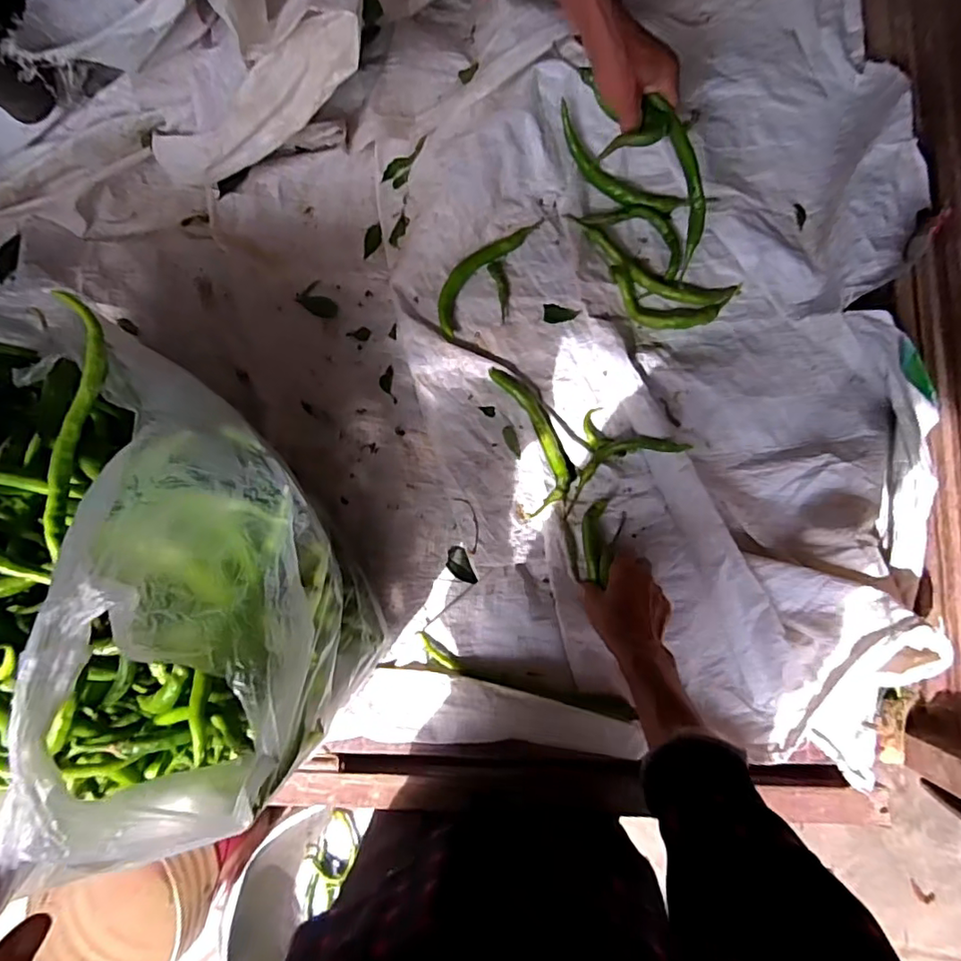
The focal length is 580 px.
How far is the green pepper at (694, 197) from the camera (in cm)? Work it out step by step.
Endpoints: (656, 94), (684, 274)
Actual span ~ 20.3 cm
Apparent span = sqrt((684 - 656)**2 + (274 - 94)**2) = 182 px
Distance = focal length * actual span / apparent span = 580 * 20.3 / 182 = 64.7 cm
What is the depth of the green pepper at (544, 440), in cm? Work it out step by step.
Endpoints: (493, 367), (535, 516)
Actual span ~ 18.2 cm
Apparent span = sqrt((535 - 493)**2 + (516 - 367)**2) = 155 px
Distance = focal length * actual span / apparent span = 580 * 18.2 / 155 = 68.1 cm
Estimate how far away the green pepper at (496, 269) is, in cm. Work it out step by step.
Endpoints: (540, 222), (445, 335)
Actual span ~ 18.2 cm
Apparent span = sqrt((540 - 445)**2 + (335 - 222)**2) = 148 px
Distance = focal length * actual span / apparent span = 580 * 18.2 / 148 = 71.3 cm
